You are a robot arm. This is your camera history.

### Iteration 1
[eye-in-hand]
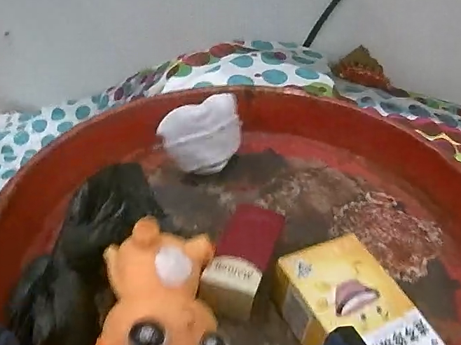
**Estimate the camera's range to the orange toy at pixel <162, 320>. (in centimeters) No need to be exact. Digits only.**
17

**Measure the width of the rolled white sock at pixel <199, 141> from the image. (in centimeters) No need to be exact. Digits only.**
6


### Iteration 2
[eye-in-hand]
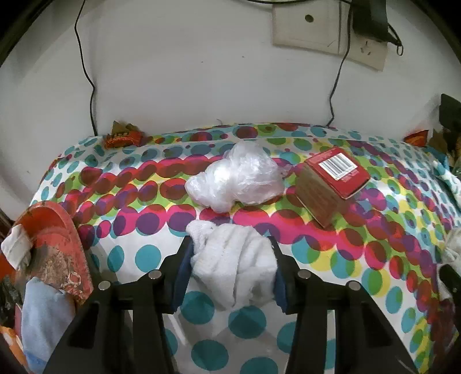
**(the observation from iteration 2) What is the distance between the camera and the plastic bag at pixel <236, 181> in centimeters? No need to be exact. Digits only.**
13

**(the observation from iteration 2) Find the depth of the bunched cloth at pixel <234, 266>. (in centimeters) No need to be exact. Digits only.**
9

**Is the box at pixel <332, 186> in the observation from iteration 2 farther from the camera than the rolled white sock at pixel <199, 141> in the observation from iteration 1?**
No

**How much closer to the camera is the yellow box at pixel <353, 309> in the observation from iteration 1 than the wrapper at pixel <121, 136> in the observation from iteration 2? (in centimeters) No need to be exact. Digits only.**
4

